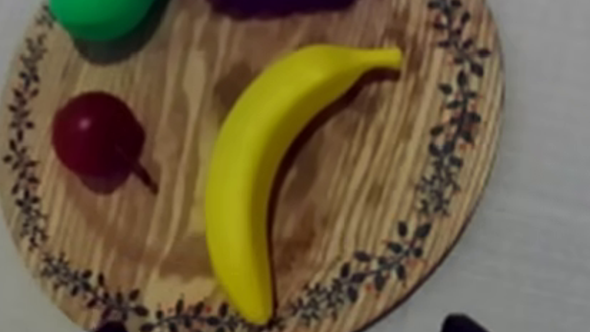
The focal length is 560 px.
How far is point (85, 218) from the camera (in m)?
0.329
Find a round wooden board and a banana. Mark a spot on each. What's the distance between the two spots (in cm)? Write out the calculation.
Round wooden board: at (389, 168), depth ≈ 28.4 cm
Banana: at (312, 76), depth ≈ 27.7 cm
Offset across the image ≈ 6.2 cm
Depth offset = 28.4 - 27.7 = 0.7 cm
Distance = √(offset across the image² + depth offset²) = √(6.2² + 0.7²) = 6.2 cm
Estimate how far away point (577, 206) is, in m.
0.259
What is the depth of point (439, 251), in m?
0.264
